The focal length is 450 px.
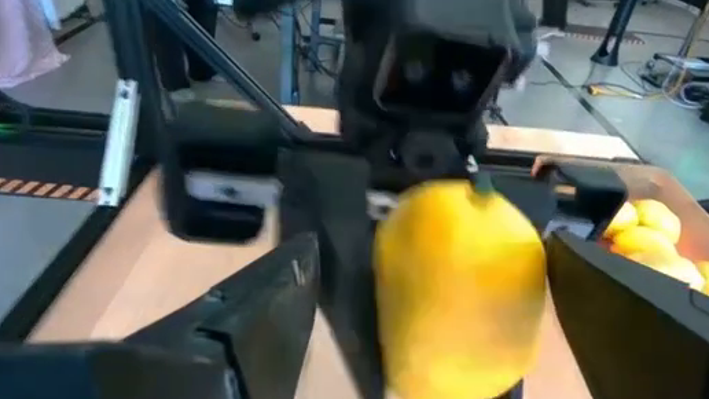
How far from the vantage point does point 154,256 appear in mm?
464

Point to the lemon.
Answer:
[459,293]

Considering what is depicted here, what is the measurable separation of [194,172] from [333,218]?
0.064 meters

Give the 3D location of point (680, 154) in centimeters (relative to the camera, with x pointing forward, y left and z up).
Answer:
(284.8, -220.9, 30.0)

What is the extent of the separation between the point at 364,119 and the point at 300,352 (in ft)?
0.327

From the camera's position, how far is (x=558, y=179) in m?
0.167

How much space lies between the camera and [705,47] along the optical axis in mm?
4280

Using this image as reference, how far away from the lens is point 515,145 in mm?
703

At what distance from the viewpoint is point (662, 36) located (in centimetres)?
489.6

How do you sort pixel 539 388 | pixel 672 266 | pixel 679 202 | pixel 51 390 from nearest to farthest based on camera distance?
pixel 51 390, pixel 539 388, pixel 672 266, pixel 679 202

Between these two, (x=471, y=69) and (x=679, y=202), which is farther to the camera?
(x=679, y=202)

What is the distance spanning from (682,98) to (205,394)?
4.829m

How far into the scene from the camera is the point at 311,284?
0.323 feet

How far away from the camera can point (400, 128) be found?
17.0 centimetres

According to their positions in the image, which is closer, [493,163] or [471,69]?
[471,69]

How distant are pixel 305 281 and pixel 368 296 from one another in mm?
31

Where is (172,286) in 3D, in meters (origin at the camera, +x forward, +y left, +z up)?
(0.434, 0.169, -0.081)

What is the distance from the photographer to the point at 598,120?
318.1 centimetres
